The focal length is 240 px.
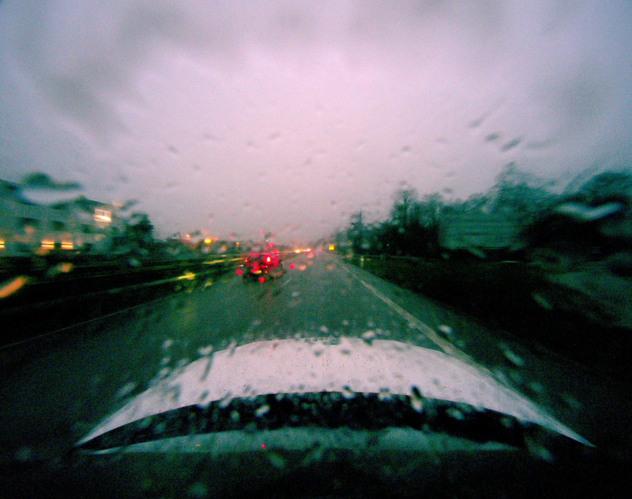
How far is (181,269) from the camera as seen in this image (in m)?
10.6

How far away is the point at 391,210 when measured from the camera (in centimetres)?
1068

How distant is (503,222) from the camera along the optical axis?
950cm

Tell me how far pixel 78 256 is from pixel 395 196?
1377 inches

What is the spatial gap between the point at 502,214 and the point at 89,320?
1365 cm

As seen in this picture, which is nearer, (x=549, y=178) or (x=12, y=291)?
(x=12, y=291)

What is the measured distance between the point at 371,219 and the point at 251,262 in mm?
24464

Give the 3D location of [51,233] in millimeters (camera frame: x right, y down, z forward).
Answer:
(-36212, -1975, 31784)

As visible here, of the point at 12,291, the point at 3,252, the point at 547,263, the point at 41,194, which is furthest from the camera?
the point at 41,194

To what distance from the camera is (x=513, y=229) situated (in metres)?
9.44

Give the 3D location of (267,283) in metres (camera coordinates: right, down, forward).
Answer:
(-2.40, 1.59, 10.73)

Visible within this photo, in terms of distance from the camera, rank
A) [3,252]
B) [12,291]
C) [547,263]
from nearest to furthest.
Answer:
[547,263], [12,291], [3,252]

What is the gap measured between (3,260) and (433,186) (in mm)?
43857

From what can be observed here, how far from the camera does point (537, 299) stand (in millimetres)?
3510

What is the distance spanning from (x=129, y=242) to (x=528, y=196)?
2896 cm

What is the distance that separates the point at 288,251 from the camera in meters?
67.5

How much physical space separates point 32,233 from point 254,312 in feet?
138

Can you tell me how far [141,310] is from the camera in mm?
6261

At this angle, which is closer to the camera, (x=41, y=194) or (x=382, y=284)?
(x=382, y=284)

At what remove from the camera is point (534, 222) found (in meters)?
9.16

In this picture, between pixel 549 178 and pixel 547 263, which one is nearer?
pixel 547 263

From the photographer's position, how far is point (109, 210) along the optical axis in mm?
40605

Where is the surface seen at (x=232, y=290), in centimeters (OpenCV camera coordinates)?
(-384, 182, 1032)
